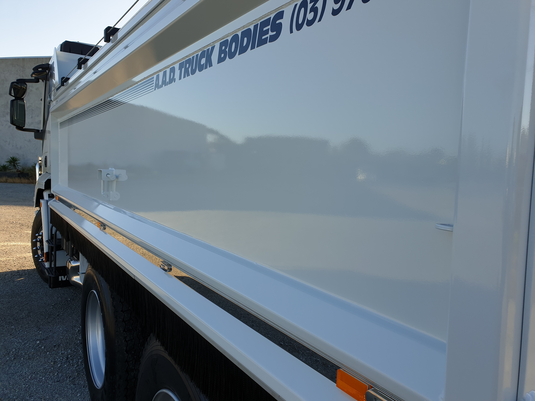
Q1. Could you tell me the width of the metal latch at (x=110, y=182)?
Options: 0.13 meters | 0.18 meters | 0.25 meters | 0.35 meters
A1. 0.18 meters

Q2. How long is the alloy wheel rim at (x=95, y=339) please?
Options: 0.15 meters | 0.66 meters | 0.31 meters
A2. 0.66 meters

Q3. How far into the scene is the alloy wheel rim at (x=95, y=339), counting from the camera?
Options: 1.36 meters | 2.14 meters | 3.36 meters
A3. 3.36 meters

